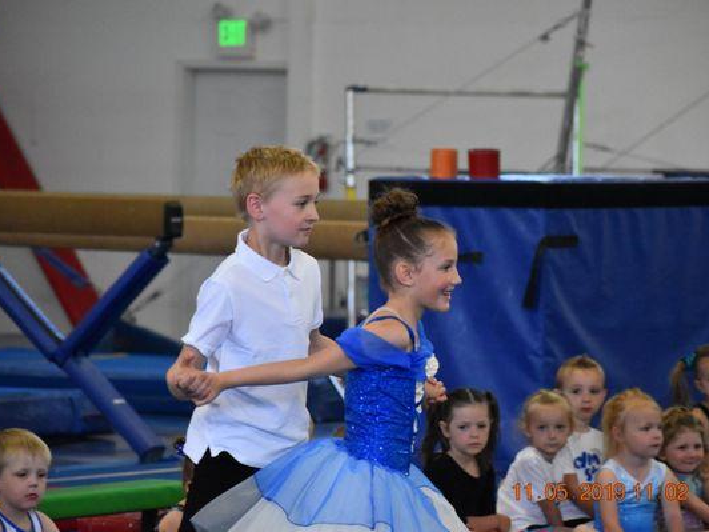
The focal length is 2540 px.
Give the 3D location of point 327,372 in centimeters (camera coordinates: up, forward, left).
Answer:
(-23, 549, 6)

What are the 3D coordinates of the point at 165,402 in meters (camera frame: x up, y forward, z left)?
(-0.70, 13.05, 0.97)

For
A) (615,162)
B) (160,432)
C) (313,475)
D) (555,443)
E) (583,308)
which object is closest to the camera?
(313,475)

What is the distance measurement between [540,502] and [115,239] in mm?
5729

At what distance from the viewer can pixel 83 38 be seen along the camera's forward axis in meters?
20.2

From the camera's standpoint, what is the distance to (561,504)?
813cm

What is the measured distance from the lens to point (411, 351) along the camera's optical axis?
5.67 m

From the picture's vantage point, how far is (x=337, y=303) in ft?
60.8

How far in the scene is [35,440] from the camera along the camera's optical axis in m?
7.00

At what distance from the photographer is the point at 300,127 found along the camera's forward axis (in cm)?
1889

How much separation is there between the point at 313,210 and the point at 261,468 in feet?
1.96

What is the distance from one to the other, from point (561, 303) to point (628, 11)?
852 cm

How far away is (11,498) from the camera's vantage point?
676cm

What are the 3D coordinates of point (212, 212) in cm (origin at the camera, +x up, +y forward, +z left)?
(28, 1322, 74)

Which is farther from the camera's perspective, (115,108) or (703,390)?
(115,108)

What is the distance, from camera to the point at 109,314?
1057 cm

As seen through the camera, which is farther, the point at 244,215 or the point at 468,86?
the point at 468,86

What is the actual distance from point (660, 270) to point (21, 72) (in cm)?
1162

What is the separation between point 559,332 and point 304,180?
3.66 metres

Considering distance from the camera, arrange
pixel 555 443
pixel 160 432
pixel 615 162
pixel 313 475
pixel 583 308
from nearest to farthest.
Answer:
pixel 313 475 < pixel 555 443 < pixel 583 308 < pixel 160 432 < pixel 615 162

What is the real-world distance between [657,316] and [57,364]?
107 inches

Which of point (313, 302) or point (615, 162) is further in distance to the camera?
point (615, 162)

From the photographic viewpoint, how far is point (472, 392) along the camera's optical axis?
7.75 m
